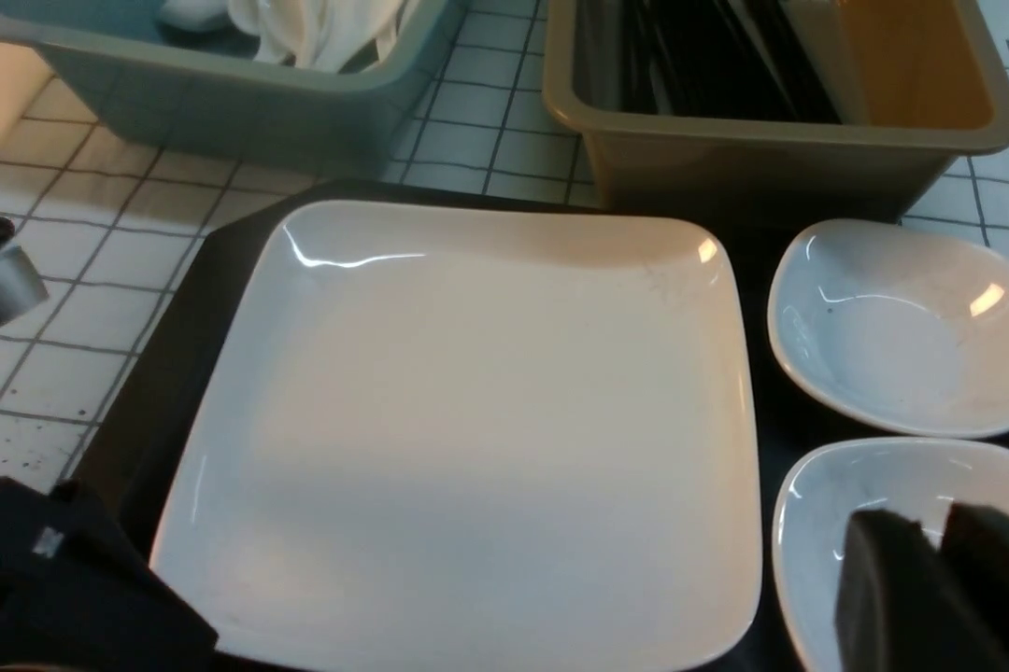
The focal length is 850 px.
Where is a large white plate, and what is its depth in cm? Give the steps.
Location: (467, 439)
Edge pixels: (189, 436), (754, 436)
Size in the image = 754 - 189 = 565 px
Real size ≈ 24.0 cm
Depth = focal length · real size / size in the image = 850 · 24.0 / 565 = 36.1 cm
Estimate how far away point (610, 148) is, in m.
0.41
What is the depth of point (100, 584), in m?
0.24
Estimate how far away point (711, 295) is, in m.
0.43
